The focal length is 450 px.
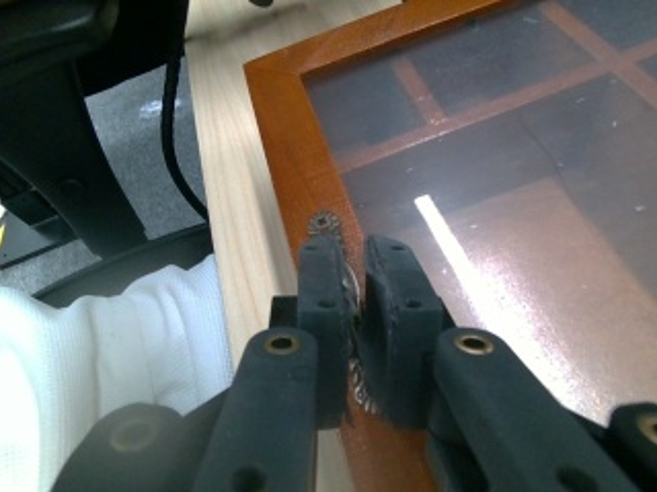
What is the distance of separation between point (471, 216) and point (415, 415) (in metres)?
0.104

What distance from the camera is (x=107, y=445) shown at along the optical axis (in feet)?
0.180

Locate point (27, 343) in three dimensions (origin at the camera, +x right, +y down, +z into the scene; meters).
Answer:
(-0.180, 0.059, 0.259)

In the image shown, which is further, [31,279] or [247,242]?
[31,279]

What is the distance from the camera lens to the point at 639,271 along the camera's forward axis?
148 millimetres

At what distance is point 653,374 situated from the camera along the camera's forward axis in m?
0.121

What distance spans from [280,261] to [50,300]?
1.098ft

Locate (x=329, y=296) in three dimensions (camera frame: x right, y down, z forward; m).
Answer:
(0.000, 0.010, 0.086)

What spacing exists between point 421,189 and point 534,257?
49 millimetres

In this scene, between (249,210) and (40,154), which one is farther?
(40,154)

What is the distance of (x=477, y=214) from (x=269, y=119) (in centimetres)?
9.3

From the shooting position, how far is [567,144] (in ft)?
0.598

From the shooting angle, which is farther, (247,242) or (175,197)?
(175,197)

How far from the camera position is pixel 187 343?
274 mm

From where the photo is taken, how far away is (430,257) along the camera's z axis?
0.550ft

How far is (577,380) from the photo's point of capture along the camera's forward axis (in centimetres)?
12.5

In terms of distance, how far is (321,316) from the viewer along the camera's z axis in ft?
0.269
